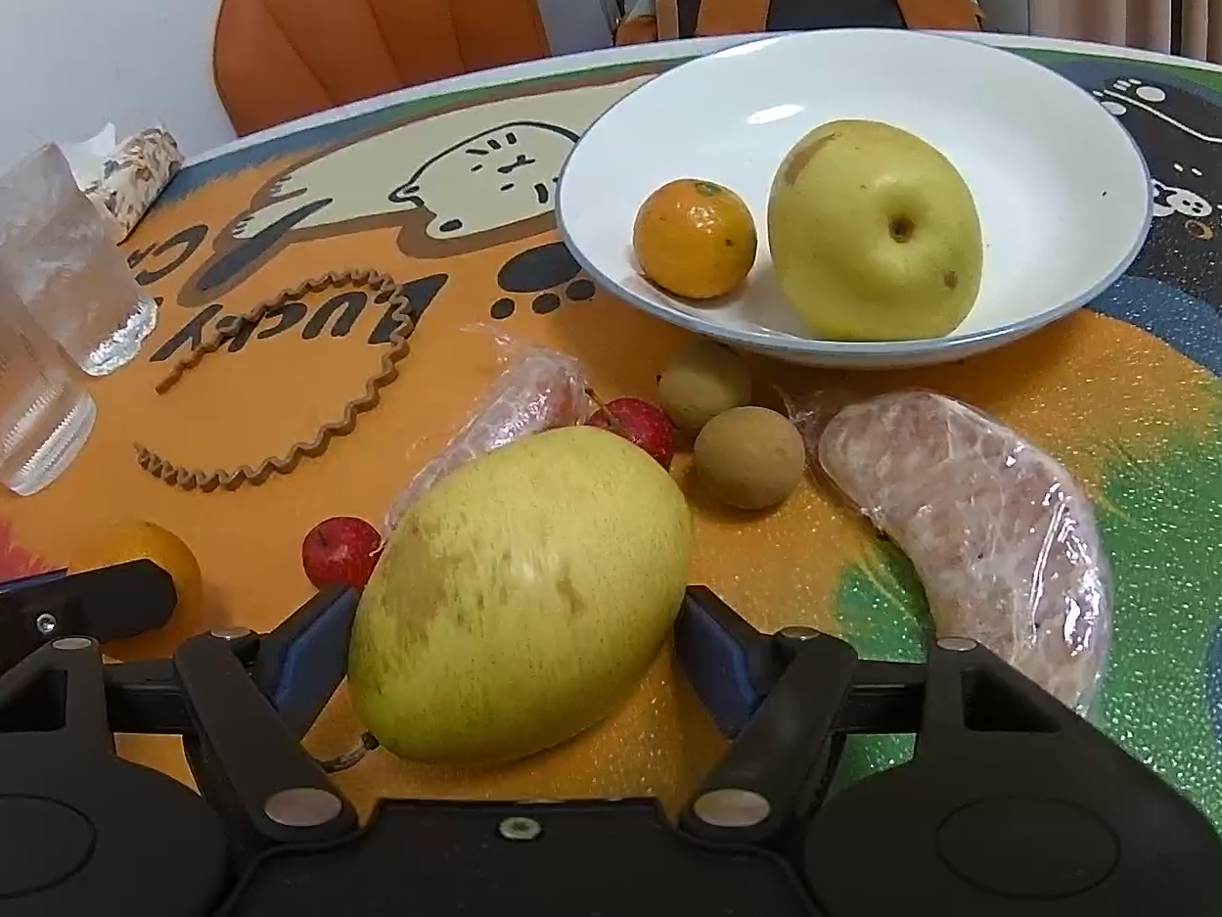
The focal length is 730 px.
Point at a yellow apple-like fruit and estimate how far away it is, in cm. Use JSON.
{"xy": [876, 228], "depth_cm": 14.9}
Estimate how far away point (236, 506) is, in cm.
25.8
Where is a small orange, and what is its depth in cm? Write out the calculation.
Pixel: (696, 242)
Endpoints: (635, 224), (755, 253)
Apparent size = √((755 - 635)² + (253 - 224)²) = 123 px
Real size ≈ 3.8 cm
Distance = focal length × real size / apparent size = 730 × 3.8 / 123 = 22.6 cm
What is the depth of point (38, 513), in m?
0.313
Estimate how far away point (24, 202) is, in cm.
30.2
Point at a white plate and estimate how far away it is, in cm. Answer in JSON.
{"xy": [1055, 175], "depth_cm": 19.7}
